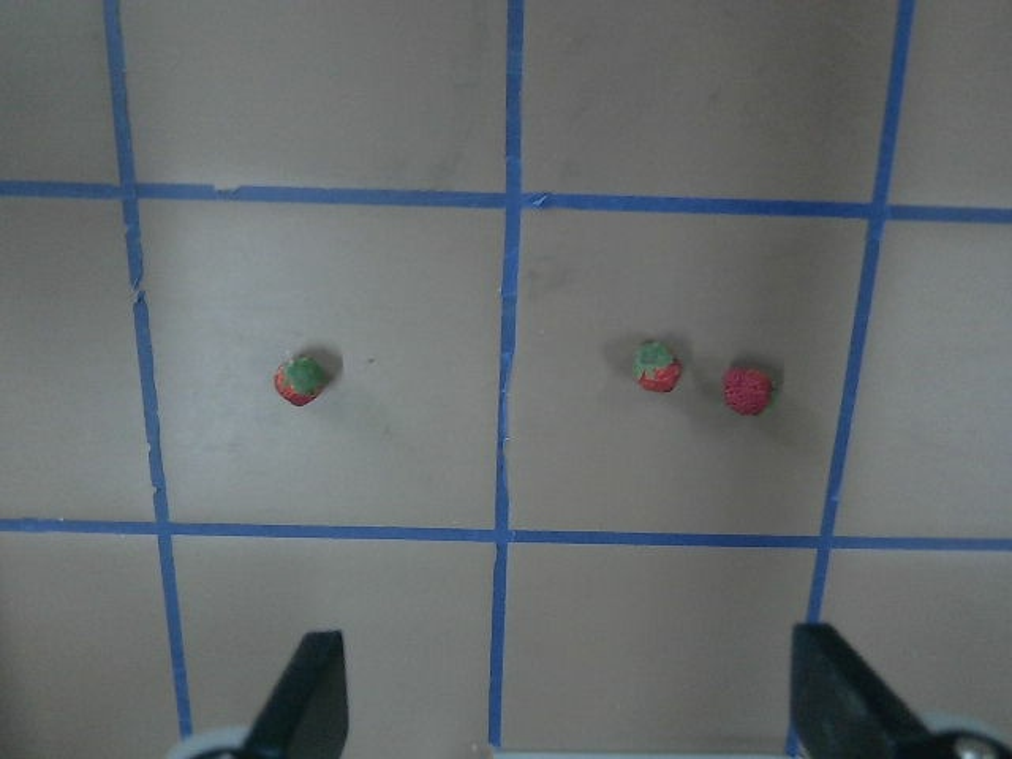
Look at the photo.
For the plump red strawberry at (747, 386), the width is 3.1 centimetres.
